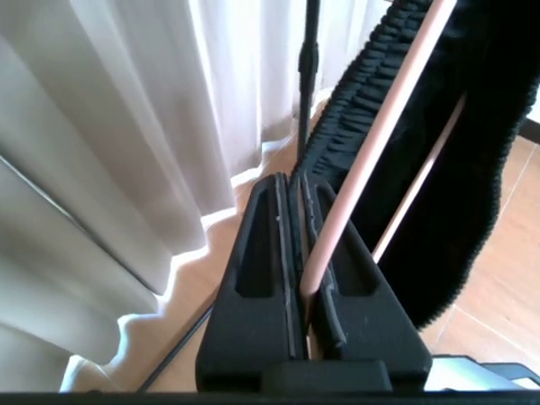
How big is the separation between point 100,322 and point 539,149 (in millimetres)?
1810

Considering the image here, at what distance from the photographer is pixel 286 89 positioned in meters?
1.063

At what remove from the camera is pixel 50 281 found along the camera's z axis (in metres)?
0.736

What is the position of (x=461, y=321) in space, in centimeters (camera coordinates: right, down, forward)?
(63.6, 39.5, 120.8)

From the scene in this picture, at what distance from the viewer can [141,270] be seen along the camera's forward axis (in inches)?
39.74

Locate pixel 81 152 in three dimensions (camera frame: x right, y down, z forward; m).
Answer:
(-0.338, -0.090, 0.643)

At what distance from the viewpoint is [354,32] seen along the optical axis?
3.685 feet

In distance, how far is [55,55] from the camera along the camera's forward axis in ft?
1.703

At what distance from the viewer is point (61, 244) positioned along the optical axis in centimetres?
70.6

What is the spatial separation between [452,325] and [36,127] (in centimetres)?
127.4

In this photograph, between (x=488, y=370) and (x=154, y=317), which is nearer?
(x=488, y=370)

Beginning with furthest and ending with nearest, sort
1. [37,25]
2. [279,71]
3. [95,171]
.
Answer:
[279,71]
[95,171]
[37,25]

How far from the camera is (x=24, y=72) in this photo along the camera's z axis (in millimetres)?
498

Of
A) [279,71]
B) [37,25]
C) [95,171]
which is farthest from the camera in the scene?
[279,71]

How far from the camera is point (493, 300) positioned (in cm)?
123.6

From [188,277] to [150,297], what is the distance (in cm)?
17.3

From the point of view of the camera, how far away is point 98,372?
1110 millimetres

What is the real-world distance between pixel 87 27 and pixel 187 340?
3.131ft

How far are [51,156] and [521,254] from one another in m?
1.490

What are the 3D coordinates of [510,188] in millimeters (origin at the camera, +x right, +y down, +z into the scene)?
(961, -56, 1463)

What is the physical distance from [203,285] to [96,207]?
61.0 cm
